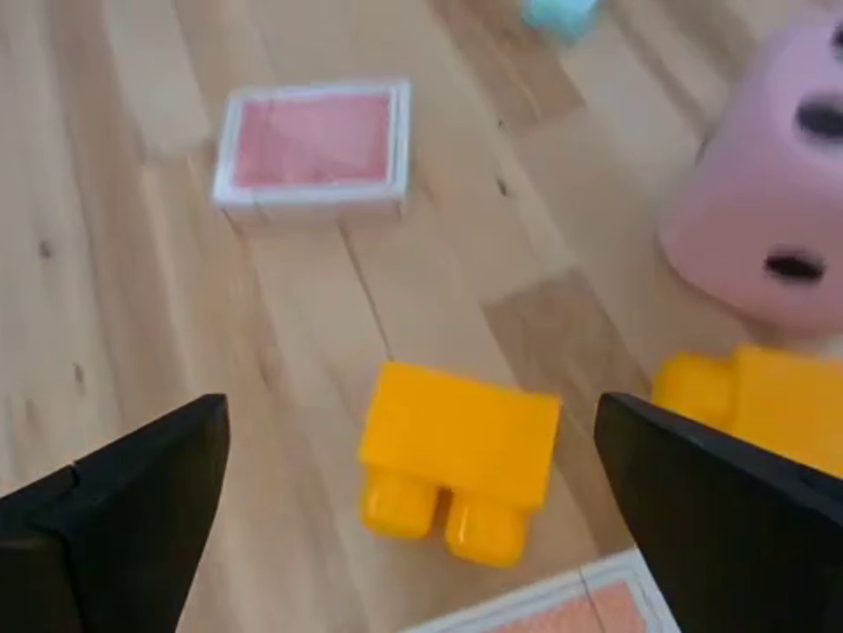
In this image, how far are the gripper's fingertips from the pink die @ [794, 229]? Give it in millimeters. Leave out the unit.
Answer: 142
